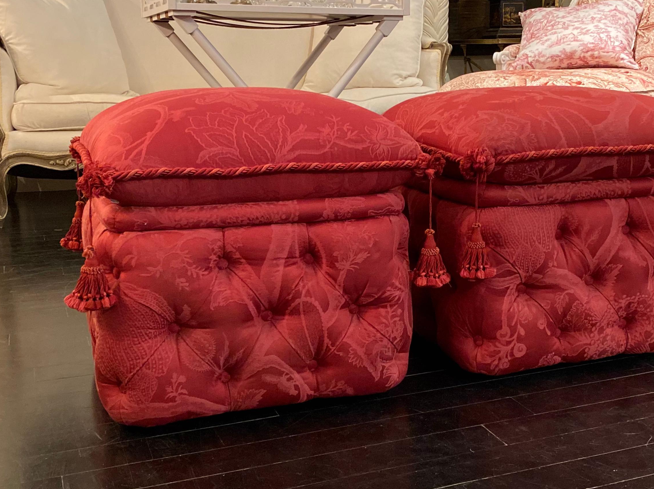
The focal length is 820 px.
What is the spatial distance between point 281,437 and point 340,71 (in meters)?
2.98

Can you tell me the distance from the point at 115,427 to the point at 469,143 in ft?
2.78

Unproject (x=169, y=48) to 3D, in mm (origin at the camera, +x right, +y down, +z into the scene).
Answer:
(-819, -1022, 4268)

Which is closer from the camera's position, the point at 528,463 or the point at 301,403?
the point at 528,463

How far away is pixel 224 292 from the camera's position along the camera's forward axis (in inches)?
57.0

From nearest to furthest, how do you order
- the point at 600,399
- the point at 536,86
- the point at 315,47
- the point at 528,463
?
1. the point at 528,463
2. the point at 600,399
3. the point at 536,86
4. the point at 315,47

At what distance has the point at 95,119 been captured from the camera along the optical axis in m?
1.73

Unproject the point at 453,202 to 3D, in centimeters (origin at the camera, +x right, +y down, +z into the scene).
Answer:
(26, -9, 167)

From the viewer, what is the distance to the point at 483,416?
1541 millimetres

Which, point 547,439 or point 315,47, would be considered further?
point 315,47

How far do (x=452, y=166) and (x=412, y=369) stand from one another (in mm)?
457

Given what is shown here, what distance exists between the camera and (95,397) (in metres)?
1.68

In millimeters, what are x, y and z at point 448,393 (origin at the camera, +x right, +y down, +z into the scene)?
(245, 298, 1650)

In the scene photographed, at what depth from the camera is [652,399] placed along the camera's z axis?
62.9 inches

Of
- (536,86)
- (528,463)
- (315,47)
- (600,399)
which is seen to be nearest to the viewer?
(528,463)

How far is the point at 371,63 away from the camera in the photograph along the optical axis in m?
4.11

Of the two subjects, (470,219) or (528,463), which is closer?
(528,463)

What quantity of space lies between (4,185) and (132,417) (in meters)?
2.28

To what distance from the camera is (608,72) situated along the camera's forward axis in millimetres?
3561

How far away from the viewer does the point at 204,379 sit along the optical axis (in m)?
1.48

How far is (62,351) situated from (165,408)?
577 mm

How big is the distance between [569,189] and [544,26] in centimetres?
264

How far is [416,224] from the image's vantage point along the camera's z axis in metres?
1.84
